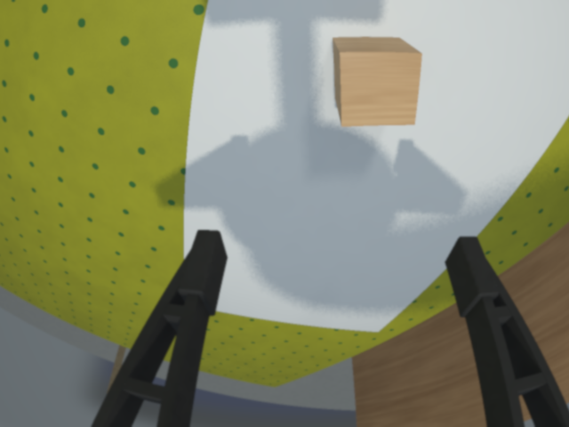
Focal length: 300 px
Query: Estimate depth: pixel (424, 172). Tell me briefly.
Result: Somewhere near 0.185 m.
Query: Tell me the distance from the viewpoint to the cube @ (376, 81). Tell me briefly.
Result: Its depth is about 0.114 m.
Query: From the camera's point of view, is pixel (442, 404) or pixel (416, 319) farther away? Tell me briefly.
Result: Looks like pixel (442, 404).
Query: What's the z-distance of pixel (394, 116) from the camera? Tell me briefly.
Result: The depth is 0.125 m.
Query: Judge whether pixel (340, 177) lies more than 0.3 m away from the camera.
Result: No
